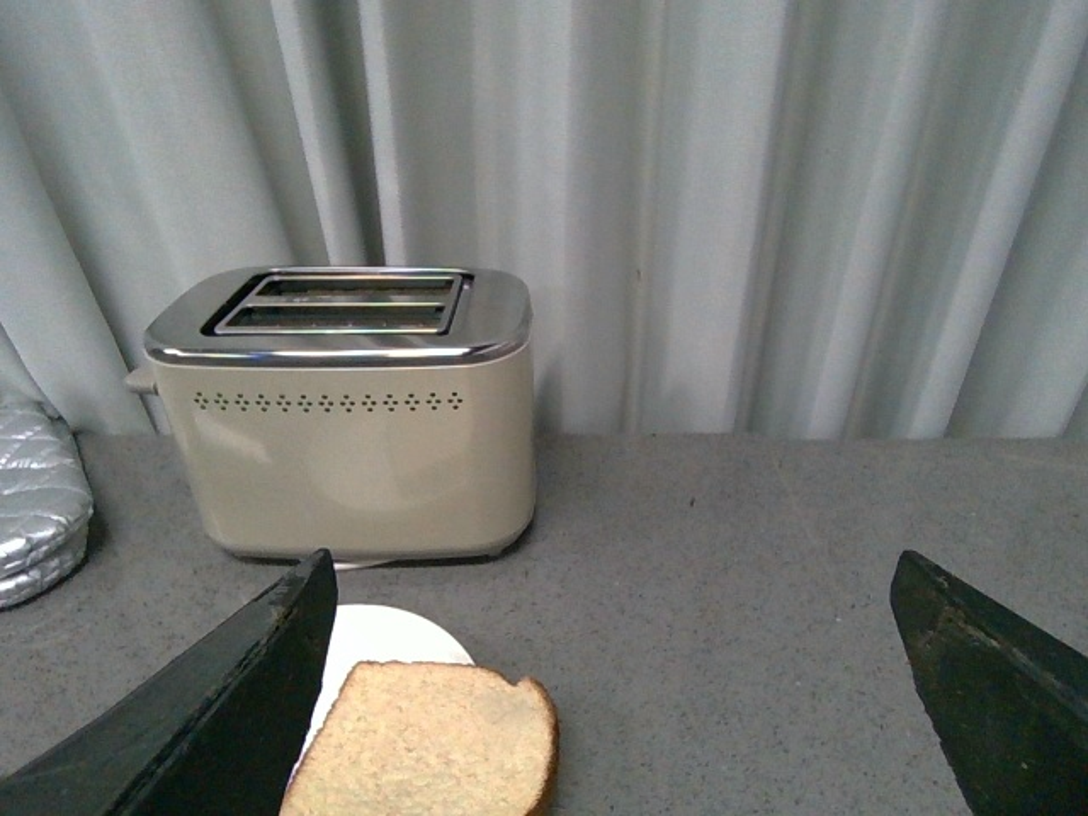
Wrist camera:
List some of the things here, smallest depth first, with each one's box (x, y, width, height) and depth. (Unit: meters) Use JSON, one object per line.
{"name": "bread slice", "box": [280, 663, 278, 153], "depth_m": 0.360}
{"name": "beige toaster", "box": [129, 267, 407, 296], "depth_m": 0.425}
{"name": "white plate", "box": [303, 605, 170, 148], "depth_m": 0.439}
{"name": "silver padded object", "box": [0, 401, 92, 208], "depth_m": 0.517}
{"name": "gray curtain", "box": [0, 0, 1088, 439], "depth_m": 0.561}

